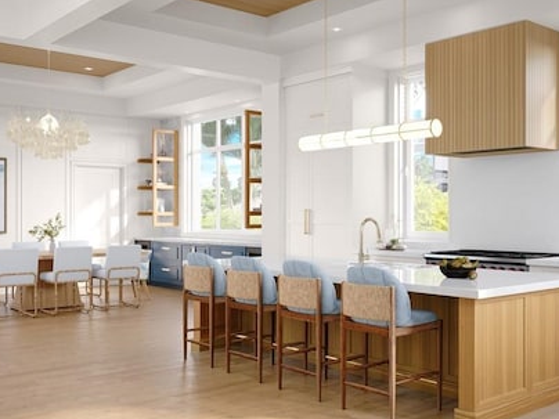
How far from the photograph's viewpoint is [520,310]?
4061 millimetres

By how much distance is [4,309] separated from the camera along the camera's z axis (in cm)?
883

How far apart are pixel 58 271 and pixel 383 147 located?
4.14 m

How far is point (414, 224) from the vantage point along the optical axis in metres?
7.74

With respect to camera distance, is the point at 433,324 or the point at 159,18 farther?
the point at 159,18

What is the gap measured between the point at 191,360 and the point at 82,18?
118 inches

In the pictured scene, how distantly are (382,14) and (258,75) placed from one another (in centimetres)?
196

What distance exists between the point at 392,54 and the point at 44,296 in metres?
5.13

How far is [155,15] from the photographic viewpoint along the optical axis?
714 cm

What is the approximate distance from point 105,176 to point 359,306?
8.45 metres

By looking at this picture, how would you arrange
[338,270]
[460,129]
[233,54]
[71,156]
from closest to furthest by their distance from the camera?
[338,270] < [460,129] < [233,54] < [71,156]

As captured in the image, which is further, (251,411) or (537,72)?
(537,72)

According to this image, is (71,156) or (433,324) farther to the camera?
(71,156)

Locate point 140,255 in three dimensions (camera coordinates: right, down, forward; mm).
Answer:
(-1822, 600, 9141)

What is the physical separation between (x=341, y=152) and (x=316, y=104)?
67 centimetres

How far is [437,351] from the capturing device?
431cm

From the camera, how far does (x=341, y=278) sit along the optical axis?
456 cm

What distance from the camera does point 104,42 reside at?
23.0ft

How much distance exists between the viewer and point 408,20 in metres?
6.76

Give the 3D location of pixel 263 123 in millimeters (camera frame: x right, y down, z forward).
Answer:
(-195, -1064, 8579)

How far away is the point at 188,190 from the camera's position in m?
12.0

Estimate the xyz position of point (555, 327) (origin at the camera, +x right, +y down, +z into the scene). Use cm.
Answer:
(175, 75, 429)

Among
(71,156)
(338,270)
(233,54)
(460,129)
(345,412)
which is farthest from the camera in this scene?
(71,156)
